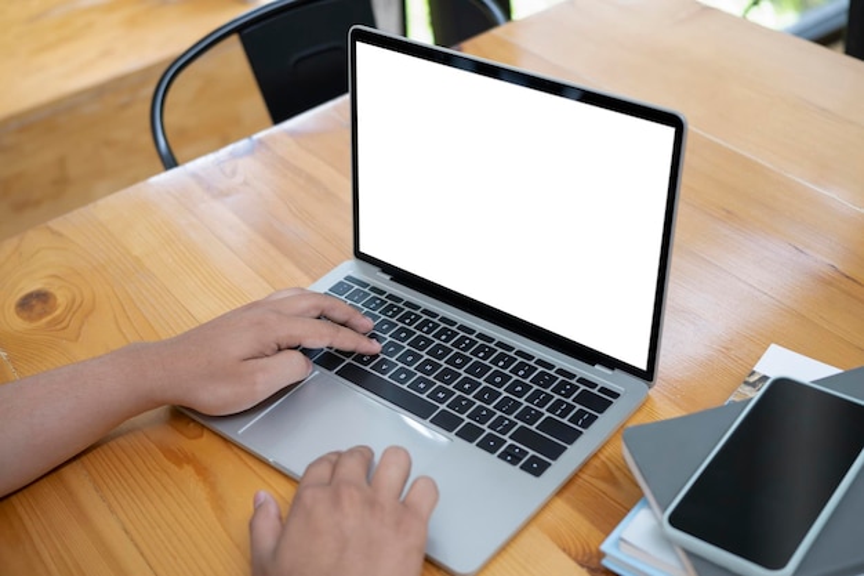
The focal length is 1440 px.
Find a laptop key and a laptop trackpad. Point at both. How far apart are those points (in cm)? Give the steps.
Laptop key: pixel (388, 391), depth ≈ 113.1 cm
Laptop trackpad: pixel (337, 427), depth ≈ 111.0 cm
Difference across the image ≈ 4.7 cm
Depth difference = 113.1 - 111.0 = 2.1 cm
Total distance = √(difference across the image² + depth difference²) = √(4.7² + 2.1²) = 5.1 cm
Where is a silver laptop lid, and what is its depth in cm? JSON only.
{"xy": [516, 196], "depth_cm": 112.1}
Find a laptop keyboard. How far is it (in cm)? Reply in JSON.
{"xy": [467, 381], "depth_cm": 112.4}
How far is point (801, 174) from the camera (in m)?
1.34
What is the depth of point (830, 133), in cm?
138.9
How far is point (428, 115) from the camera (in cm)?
115.6
